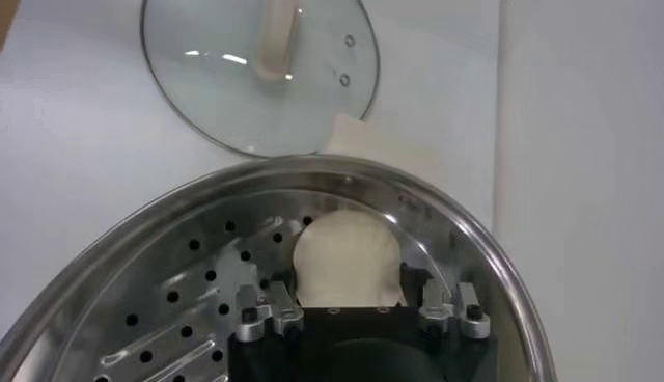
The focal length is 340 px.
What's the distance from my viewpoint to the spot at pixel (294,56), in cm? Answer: It's 42.1 cm away.
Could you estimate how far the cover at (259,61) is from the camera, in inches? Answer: The depth is 15.2 in.
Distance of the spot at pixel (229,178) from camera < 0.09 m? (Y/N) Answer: N
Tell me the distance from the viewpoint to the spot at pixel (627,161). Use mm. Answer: Depth: 571 mm.
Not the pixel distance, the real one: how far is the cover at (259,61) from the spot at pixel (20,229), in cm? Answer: My estimate is 28.5 cm.
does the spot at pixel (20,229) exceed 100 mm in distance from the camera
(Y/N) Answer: Y
